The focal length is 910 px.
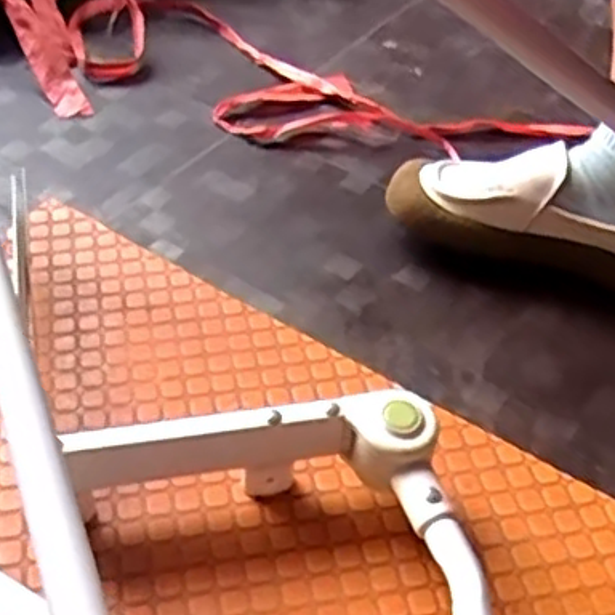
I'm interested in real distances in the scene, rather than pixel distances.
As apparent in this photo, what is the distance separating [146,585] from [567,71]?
340 millimetres

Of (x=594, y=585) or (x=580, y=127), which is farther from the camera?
(x=580, y=127)

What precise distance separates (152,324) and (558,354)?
27.9 cm

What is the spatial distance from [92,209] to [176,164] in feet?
0.279

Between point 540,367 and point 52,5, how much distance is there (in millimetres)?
565

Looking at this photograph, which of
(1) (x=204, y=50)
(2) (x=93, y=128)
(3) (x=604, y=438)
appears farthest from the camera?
(1) (x=204, y=50)

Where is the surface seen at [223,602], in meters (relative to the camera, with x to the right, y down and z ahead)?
(-0.044, 0.155, 0.491)

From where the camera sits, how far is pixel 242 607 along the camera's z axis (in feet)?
1.604

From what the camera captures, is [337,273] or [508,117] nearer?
[337,273]

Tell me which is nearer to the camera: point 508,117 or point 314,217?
point 314,217

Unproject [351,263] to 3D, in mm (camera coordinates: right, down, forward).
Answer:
(33, -33, 682)

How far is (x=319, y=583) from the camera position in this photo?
19.77 inches

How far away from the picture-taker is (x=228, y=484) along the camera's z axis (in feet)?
1.768

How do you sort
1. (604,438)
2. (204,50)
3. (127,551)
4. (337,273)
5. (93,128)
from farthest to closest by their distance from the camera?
(204,50) > (93,128) > (337,273) > (604,438) > (127,551)

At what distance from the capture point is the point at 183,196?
72.2 cm

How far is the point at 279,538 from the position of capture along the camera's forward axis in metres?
0.519

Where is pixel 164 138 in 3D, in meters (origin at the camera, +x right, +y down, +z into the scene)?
(-0.122, -0.144, 0.770)

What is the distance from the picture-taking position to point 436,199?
665 millimetres

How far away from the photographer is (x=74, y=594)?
328 mm

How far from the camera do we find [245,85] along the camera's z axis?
0.838m

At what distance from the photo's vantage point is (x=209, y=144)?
76.7 centimetres

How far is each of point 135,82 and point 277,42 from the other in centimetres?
15.9

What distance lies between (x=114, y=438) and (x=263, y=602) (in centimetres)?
11.8
